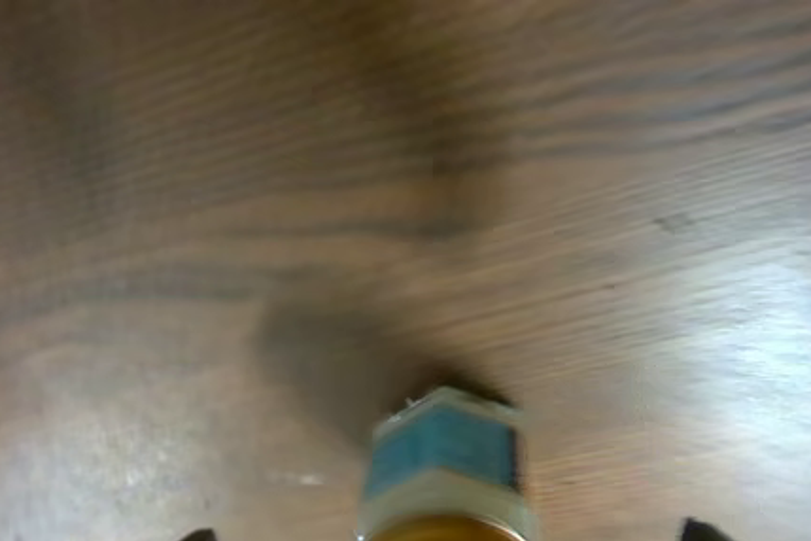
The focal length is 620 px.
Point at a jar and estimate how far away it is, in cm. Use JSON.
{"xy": [447, 534], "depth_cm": 11.7}
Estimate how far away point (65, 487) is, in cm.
19.0
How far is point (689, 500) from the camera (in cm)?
16.9
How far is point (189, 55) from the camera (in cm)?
12.1
